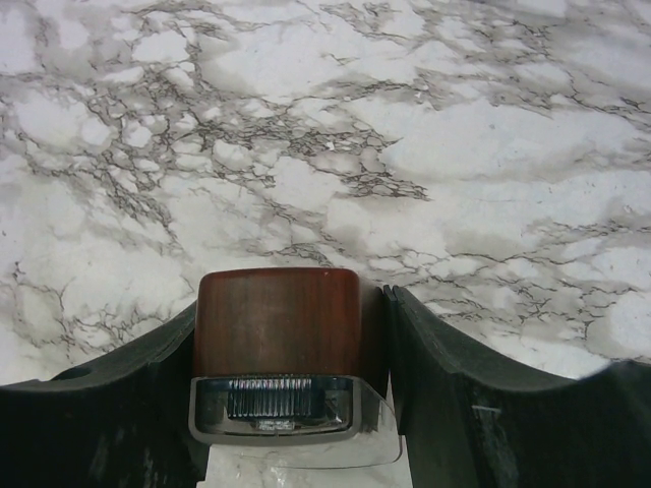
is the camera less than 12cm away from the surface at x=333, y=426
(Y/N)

Y.

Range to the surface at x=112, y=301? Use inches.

Approx. 12.2in.

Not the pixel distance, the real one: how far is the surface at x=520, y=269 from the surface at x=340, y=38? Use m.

Approx. 0.255m.

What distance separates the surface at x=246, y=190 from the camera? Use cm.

Approx. 32.5cm.

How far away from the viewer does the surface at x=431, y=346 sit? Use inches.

Approx. 3.5in.

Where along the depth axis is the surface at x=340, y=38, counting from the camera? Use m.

Approx. 0.361m.

